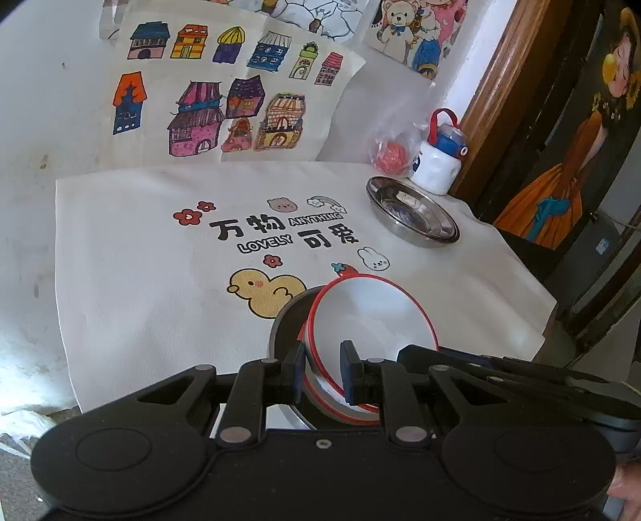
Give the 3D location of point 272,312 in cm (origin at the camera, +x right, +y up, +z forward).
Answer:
(-4.3, -3.1, 25.0)

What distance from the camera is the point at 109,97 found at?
0.239 metres

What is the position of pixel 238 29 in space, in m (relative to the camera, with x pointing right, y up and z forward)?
(-0.107, 0.312, 0.272)

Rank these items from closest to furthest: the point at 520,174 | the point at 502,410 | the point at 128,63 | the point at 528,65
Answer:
the point at 502,410
the point at 128,63
the point at 528,65
the point at 520,174

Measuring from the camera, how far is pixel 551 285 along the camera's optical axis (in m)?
1.373

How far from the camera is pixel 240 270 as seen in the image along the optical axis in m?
0.272

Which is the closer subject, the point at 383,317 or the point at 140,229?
the point at 383,317

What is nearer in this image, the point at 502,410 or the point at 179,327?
the point at 502,410

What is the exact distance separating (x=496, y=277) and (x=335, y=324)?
1.288ft

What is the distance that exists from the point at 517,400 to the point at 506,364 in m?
0.111

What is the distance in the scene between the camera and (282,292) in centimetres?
27.0

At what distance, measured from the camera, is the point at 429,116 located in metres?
0.581

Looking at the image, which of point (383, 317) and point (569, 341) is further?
point (569, 341)

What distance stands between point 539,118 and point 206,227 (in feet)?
3.064

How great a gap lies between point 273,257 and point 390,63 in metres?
0.448

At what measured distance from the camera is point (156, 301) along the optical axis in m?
0.213

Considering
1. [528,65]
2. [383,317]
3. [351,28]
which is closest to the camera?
[383,317]

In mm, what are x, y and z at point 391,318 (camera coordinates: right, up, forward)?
(46, -28, 199)

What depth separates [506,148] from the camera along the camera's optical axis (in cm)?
69.7

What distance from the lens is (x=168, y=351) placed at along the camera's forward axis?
0.189 metres

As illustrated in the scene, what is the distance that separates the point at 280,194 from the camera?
1.297 feet

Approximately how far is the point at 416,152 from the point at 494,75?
0.295 meters

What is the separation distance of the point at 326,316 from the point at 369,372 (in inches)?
2.97
